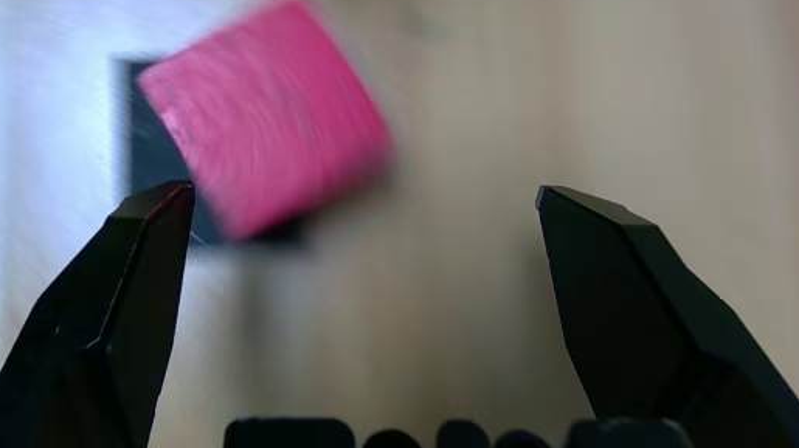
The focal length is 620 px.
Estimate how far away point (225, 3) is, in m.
0.170
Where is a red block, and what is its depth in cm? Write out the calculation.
Location: (267, 129)
Edges: (220, 28), (320, 205)
Apparent size = sqrt((320 - 220)^2 + (205 - 28)^2) = 203 px
True size: about 4.4 cm
Distance = focal length * true size / apparent size = 620 * 4.4 / 203 = 13.4 cm
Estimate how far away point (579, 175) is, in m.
0.167
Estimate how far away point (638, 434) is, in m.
0.061
